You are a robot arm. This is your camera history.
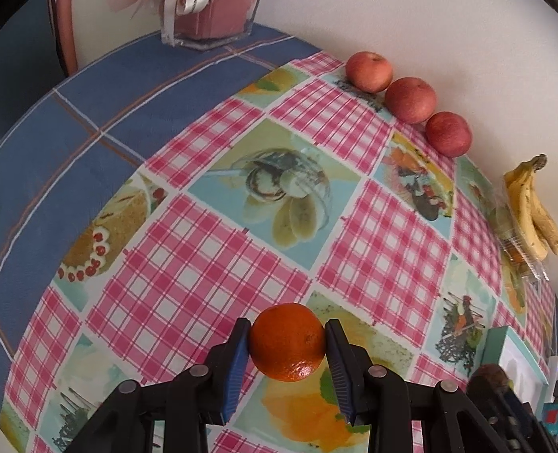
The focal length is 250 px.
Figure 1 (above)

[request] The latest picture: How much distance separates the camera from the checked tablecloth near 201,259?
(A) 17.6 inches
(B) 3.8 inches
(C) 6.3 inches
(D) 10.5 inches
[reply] C
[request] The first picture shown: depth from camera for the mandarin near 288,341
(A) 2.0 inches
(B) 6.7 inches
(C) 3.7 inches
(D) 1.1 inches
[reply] C
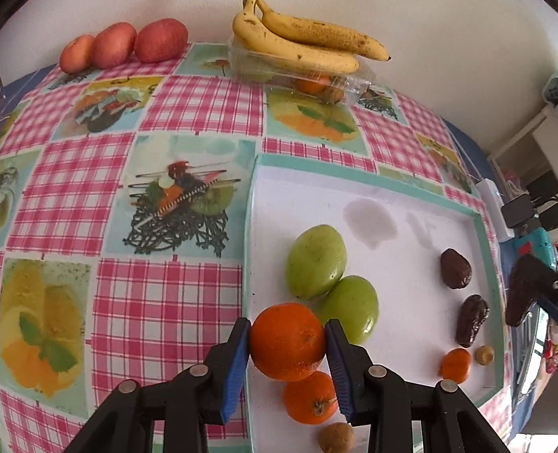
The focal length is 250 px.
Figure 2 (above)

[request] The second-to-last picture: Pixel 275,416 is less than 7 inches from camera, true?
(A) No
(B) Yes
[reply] B
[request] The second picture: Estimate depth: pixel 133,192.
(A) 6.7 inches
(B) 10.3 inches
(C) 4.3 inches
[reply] A
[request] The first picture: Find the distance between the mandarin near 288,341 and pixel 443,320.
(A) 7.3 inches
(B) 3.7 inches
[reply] A
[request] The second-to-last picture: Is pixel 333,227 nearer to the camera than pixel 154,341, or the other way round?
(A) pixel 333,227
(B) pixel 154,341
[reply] B
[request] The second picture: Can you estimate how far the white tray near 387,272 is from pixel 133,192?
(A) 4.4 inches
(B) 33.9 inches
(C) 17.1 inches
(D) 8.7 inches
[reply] D
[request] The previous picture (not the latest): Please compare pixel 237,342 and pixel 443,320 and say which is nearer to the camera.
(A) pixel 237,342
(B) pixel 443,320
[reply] A
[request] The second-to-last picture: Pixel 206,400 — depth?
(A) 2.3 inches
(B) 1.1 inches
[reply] A
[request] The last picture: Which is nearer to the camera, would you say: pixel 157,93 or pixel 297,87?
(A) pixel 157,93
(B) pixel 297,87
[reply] A
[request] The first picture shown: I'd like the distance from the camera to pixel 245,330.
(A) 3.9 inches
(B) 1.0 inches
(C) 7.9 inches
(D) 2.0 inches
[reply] A
